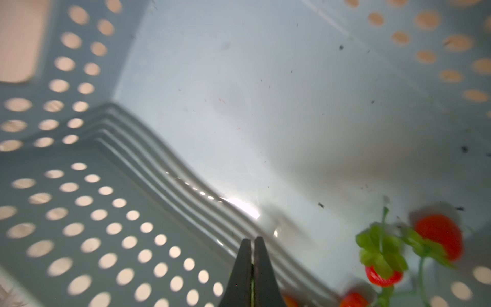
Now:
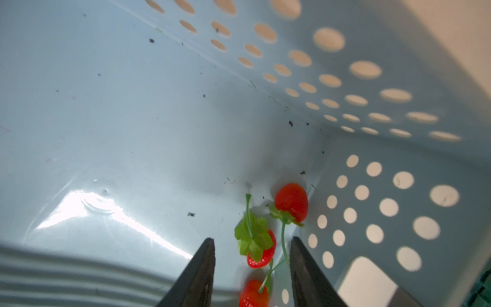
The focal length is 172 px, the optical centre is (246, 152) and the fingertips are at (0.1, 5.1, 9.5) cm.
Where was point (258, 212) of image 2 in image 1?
[388, 230]
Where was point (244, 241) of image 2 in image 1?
[368, 251]
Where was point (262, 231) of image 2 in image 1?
[394, 251]
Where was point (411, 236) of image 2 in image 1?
out of view
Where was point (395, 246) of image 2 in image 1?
out of view
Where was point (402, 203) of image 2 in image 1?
out of view
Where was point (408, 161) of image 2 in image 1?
out of view
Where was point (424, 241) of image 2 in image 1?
out of view
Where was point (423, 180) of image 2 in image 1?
out of view
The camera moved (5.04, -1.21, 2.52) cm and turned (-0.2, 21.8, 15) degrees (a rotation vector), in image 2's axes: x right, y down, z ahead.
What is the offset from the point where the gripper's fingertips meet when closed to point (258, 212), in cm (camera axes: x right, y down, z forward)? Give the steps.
Match in image 1: (388, 230)
Lens distortion: small
Corrected for the turn = (388, 230) rotated by (0.2, -21.8, -15) degrees = (313, 190)
Disparity in x = 313 - 258 = 55 px
Pixels from centre = 313 - 246 = 67 px
Depth = (focal length * move right - pixels from centre * move ahead) / disparity = (172 * 5.04 - 67 * 2.52) / 55 = (866.88 - 168.84) / 55 = 698.04 / 55 = 12.7 cm
Right of the camera: about 0.9 cm
Down from the camera: about 4.2 cm
Offset = (right, down, depth) - fingertips = (0.9, 4.2, 12.7) - (0.1, 5.1, 9.5) = (0.8, -0.9, 3.2) cm
Between the fingers? no
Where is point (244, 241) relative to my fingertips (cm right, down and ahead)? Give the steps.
Match in image 1: (368, 251)
Lens distortion: small
Corrected for the turn = (368, 251) rotated by (0.2, -21.8, -15) degrees = (304, 212)
Disparity in x = 304 - 244 = 60 px
Pixels from centre = 304 - 246 = 58 px
Depth = (focal length * move right - pixels from centre * move ahead) / disparity = (172 * 5.04 - 58 * 2.52) / 60 = (866.88 - 146.16) / 60 = 720.72 / 60 = 12.0 cm
Right of the camera: about -0.1 cm
Down from the camera: about 5.8 cm
Offset = (right, down, depth) - fingertips = (-0.1, 5.8, 12.0) - (0.1, 5.1, 9.5) = (-0.2, 0.7, 2.5) cm
Between the fingers? no
